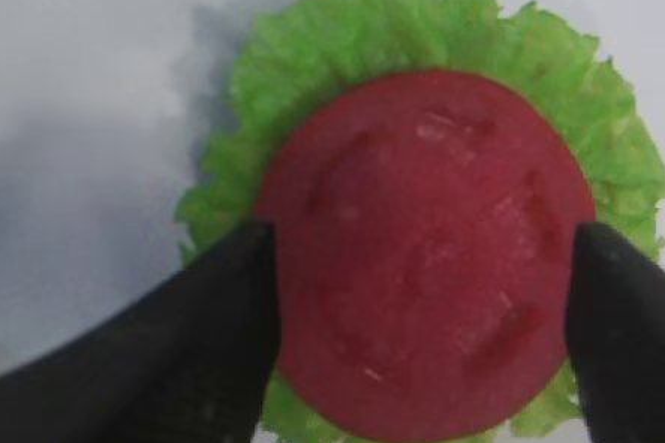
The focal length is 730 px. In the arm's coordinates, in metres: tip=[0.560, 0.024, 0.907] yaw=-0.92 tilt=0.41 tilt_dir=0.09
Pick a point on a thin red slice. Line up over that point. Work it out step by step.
Thin red slice: at (423, 201)
Where the gripper would land: (403, 252)
Error right in the image ≈ 0.004 m
Error up in the image ≈ 0.009 m
Image right, in the arm's axes = (cos(yaw), sin(yaw)) = (cos(-0.92), sin(-0.92)) = (0.606, -0.796)
Image up, in the arm's axes = (-sin(yaw), cos(yaw)) = (0.796, 0.606)
Move = error right × image right + error up × image up = 0.004 × (0.606, -0.796) + 0.009 × (0.796, 0.606) = (0.010, 0.002) m
New position = tip + move = (0.560, 0.024) + (0.010, 0.002) = (0.570, 0.026) m
Length of the move = √(0.010² + 0.002²) = 0.010 m
Lined up before the move (within 0.02 m)? 0.010 < 0.02, so yes
